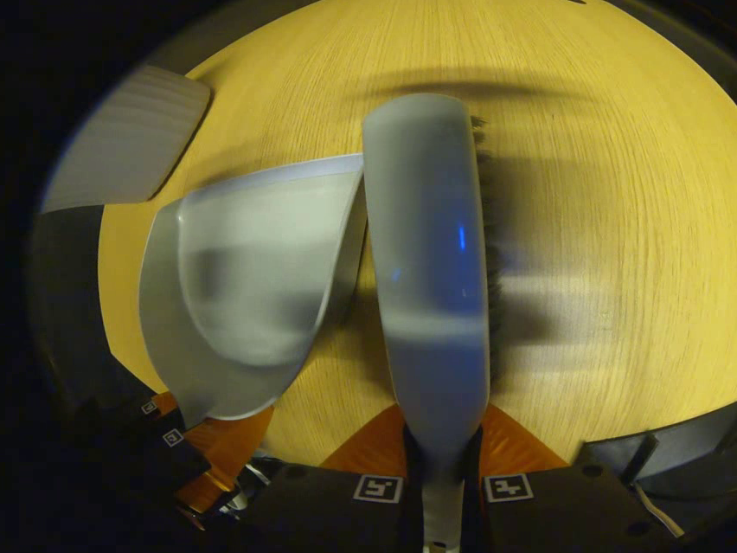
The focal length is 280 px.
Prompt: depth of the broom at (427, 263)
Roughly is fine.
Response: ~3 in

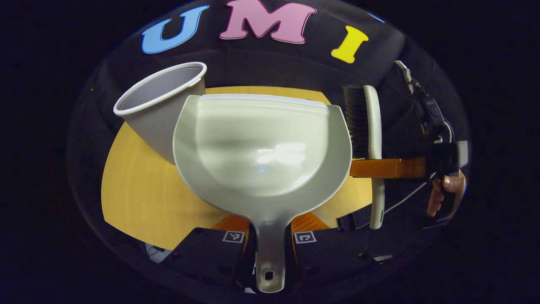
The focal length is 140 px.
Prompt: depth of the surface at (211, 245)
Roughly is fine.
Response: ~2 in

